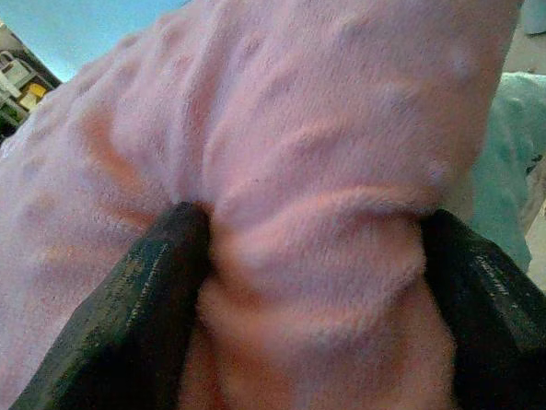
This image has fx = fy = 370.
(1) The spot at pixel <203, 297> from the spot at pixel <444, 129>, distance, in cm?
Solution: 6.3
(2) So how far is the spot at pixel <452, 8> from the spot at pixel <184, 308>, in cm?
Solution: 8.7
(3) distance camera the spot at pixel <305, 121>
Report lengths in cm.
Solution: 8.0
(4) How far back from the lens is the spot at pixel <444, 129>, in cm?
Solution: 7.8
